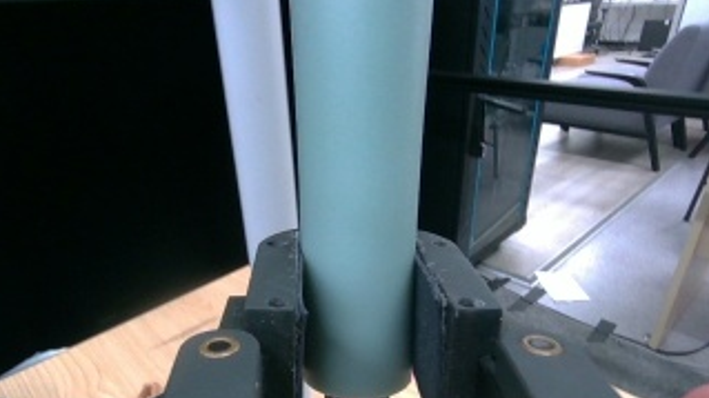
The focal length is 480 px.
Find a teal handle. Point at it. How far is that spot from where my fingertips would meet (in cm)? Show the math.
Where the fingertips would meet: at (363, 285), depth ≈ 11.2 cm
Teal handle: at (361, 178), depth ≈ 8.1 cm
Forward = object depth − fingertip depth = 8.1 − 11.2 = -3.1 cm
Right of the fingertips ≈ -0.3 cm
Down from the fingertips ≈ -2.0 cm
Total distance = √(forward² + right² + down²) = √((-3.1)² + (-0.3)² + (-2.0)²) = 3.7 cm
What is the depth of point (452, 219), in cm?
159.1
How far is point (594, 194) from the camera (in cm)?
247.3
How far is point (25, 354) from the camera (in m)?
1.192
